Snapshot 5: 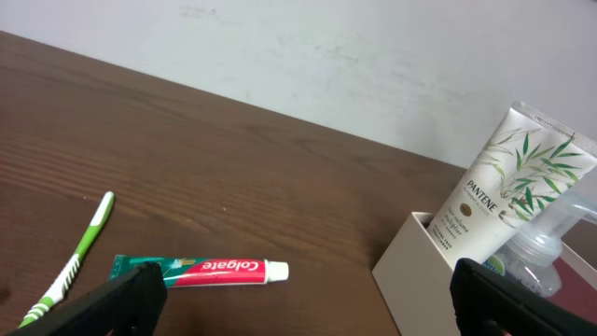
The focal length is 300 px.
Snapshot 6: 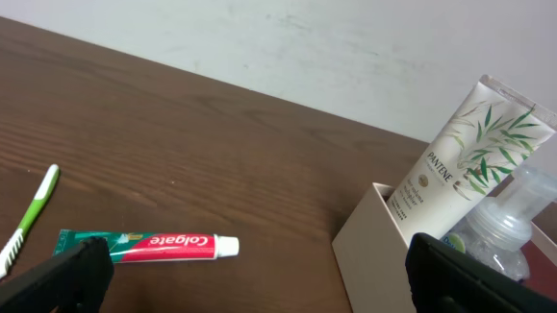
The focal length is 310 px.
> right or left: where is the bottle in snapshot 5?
Right
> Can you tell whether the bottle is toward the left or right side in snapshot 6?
Right
